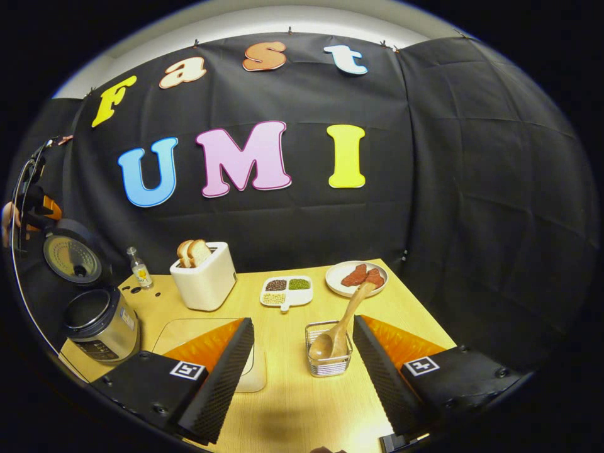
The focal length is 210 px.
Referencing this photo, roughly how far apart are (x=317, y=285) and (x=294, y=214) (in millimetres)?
333

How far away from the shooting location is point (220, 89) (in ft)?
1.973

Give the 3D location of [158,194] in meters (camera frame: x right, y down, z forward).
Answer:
(-0.590, -0.156, 0.669)

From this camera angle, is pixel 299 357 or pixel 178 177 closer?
pixel 299 357

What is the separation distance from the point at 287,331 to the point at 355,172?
715 millimetres

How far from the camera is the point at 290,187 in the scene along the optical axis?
772 mm

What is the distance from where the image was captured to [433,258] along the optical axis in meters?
0.790

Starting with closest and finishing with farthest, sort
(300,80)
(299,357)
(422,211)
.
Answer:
1. (299,357)
2. (300,80)
3. (422,211)

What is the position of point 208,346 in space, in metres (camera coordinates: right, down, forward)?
(-0.055, 0.079, 0.089)

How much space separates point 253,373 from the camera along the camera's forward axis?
27.8 centimetres

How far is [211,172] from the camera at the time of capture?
0.698 metres

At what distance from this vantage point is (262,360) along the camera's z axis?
1.048 feet

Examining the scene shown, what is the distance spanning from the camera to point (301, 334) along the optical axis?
0.409 m

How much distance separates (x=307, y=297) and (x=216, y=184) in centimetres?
56.8

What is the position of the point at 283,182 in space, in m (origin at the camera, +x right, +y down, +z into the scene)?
(-0.071, -0.192, 0.762)

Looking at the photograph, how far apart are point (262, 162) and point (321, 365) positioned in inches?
29.07

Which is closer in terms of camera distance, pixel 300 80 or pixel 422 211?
pixel 300 80

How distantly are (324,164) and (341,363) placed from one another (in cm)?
74.5

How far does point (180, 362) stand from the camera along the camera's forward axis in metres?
0.061

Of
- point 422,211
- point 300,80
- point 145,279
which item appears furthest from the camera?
point 422,211

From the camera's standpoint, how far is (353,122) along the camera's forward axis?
747 mm

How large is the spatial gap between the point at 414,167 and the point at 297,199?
61.6 cm

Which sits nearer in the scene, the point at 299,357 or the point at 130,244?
the point at 299,357
